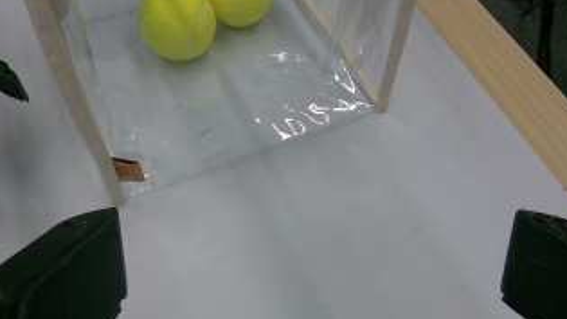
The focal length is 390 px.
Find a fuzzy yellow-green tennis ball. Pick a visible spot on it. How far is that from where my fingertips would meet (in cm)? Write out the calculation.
Where the fingertips would meet: at (311, 220), depth ≈ 11.2 cm
Fuzzy yellow-green tennis ball: at (175, 11), depth ≈ 31.4 cm
Forward = object depth - fingertip depth = 31.4 - 11.2 = 20.2 cm
Right of the fingertips ≈ -9.3 cm
Down from the fingertips ≈ -15.7 cm
Straight-line distance = √(forward² + right² + down²) = √(20.2² + (-9.3)² + (-15.7)²) = 27.2 cm
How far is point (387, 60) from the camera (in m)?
0.308
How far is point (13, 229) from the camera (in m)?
0.292
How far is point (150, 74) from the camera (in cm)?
36.0
